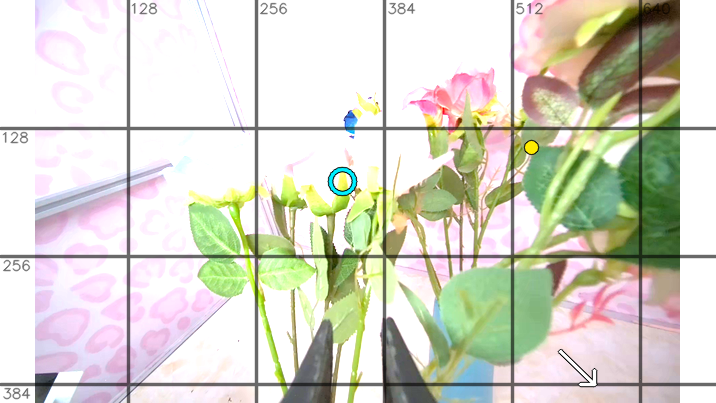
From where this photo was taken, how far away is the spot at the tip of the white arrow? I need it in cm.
Roughly 37.4 centimeters from the viewpoint.
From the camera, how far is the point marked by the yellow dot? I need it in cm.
The camera is 27.3 centimeters from the point marked by the yellow dot.
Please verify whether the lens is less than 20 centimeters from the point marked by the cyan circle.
Yes
